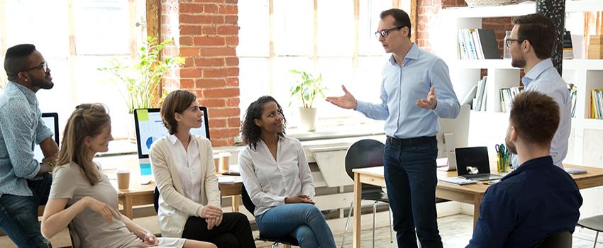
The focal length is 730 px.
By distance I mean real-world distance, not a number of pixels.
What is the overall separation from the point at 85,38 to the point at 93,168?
2133 millimetres

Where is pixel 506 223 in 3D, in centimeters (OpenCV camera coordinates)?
(64, 31, 229)

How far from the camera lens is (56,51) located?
504cm

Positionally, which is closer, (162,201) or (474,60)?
(162,201)

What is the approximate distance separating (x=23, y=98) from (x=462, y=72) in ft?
13.4

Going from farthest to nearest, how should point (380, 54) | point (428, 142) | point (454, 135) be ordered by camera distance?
point (380, 54) > point (454, 135) > point (428, 142)

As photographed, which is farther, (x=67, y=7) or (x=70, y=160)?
(x=67, y=7)

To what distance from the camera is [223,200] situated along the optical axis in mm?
5344

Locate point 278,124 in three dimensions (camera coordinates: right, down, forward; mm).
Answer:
(-129, 2, 4121)

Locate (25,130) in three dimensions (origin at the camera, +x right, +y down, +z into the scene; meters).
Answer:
(-1.26, 0.03, 3.37)

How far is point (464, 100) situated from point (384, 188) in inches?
62.2

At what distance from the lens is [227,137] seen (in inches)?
212

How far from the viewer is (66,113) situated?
5074 mm

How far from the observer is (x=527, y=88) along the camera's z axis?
350 cm

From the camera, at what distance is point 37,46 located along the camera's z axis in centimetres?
495

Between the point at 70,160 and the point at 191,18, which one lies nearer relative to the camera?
the point at 70,160

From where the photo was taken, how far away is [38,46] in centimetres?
496

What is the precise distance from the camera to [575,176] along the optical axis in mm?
4328

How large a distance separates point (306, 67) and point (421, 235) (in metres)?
2.60

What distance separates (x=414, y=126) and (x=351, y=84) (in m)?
2.59

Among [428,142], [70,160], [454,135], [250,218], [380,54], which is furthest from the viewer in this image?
[380,54]

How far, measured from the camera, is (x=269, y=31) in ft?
19.4

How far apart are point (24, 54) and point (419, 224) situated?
214 cm
